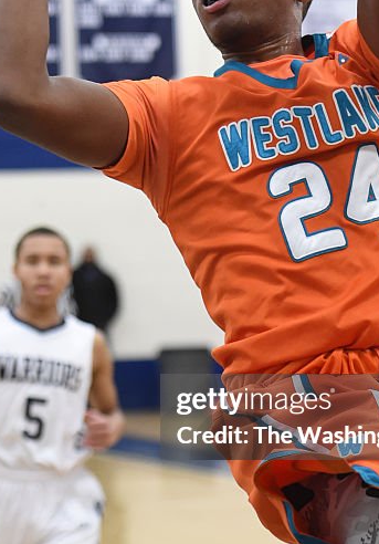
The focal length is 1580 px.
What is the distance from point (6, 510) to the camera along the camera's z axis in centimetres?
520

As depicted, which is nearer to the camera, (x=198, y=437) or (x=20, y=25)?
(x=20, y=25)

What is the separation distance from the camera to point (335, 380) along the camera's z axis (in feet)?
8.48

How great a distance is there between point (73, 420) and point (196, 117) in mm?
2969

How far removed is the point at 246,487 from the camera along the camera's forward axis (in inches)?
107

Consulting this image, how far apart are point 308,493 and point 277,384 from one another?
0.66ft

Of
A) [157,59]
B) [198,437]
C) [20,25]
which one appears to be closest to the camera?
[20,25]

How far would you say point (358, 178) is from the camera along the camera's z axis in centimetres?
267

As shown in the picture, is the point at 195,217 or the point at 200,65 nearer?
the point at 195,217

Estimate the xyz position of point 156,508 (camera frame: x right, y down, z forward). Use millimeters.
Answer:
(-220, 1569, 10547)

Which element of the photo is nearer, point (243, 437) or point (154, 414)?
point (243, 437)

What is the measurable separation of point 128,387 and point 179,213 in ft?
47.7

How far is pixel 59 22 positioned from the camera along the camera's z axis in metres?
16.7

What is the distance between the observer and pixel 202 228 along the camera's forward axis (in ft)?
8.98

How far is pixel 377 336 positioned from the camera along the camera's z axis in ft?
8.50

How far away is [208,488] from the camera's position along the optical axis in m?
11.7

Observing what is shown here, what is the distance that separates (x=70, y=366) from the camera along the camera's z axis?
18.7 ft

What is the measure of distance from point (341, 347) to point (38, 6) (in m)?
0.74

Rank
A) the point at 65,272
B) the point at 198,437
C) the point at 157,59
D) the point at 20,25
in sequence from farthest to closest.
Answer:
the point at 157,59, the point at 65,272, the point at 198,437, the point at 20,25

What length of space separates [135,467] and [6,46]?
10.4 m

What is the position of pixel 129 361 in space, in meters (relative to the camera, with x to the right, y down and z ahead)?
(-0.65, 0.97, 17.24)

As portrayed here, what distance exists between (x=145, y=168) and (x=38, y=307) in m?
3.03

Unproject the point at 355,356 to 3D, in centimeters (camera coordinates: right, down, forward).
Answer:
(27, 14, 260)
